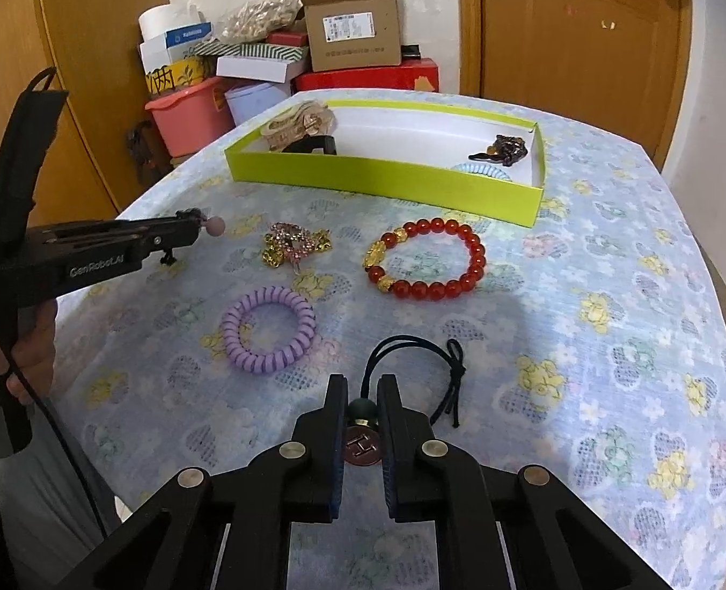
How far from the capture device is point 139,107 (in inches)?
27.07

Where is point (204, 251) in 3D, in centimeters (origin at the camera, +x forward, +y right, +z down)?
(22.6, -11.9, -3.3)

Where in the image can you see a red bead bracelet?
(431,259)

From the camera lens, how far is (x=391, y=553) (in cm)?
9.7

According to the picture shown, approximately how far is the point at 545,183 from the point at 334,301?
216 millimetres

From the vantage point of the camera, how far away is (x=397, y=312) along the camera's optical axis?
0.17 meters

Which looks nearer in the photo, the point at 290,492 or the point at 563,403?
the point at 290,492

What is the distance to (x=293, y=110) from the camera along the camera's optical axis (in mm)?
324

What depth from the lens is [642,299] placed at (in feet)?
0.52

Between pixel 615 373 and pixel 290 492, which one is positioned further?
pixel 615 373

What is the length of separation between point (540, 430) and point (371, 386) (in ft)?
0.26

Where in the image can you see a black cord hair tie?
(418, 366)

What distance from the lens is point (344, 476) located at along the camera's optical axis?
0.12 metres

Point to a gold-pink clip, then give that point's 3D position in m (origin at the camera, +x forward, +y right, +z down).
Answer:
(294, 248), at (0.210, -0.044, -0.030)

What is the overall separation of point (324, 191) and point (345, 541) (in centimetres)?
24.1

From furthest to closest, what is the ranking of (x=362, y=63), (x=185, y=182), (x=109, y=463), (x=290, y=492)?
(x=362, y=63) > (x=185, y=182) > (x=109, y=463) > (x=290, y=492)

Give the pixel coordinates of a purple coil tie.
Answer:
[269, 338]

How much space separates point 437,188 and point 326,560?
0.741 ft

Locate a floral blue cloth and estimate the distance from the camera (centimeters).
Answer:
(603, 291), 16.7 centimeters

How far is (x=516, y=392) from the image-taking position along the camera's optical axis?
136 mm

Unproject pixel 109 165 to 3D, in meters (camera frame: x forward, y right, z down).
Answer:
(0.645, -0.680, -0.354)

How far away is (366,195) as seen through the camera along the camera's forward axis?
0.25m
